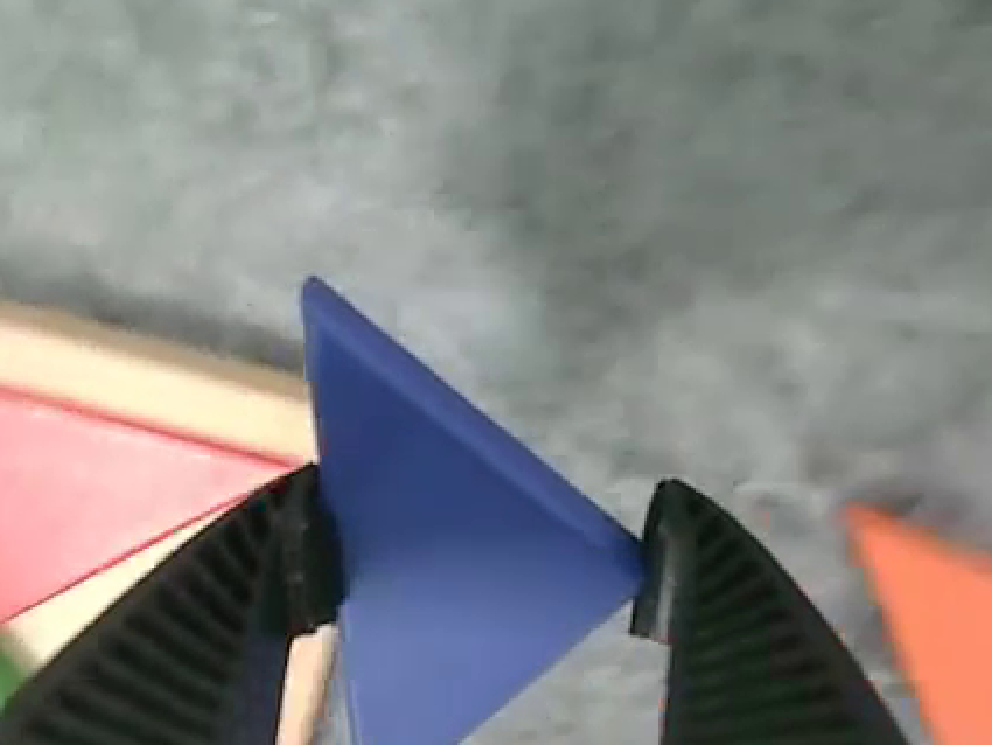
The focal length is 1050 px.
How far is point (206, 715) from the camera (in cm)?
9.0
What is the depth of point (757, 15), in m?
0.144
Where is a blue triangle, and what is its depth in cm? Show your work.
Location: (484, 566)
Edges: (341, 546), (606, 514)
Apparent span = √((606 − 341)² + (546 − 514)²) = 267 px
Physical span ≈ 3.0 cm
Distance = focal length × physical span / apparent span = 1050 × 3.0 / 267 = 11.8 cm
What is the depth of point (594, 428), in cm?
16.5
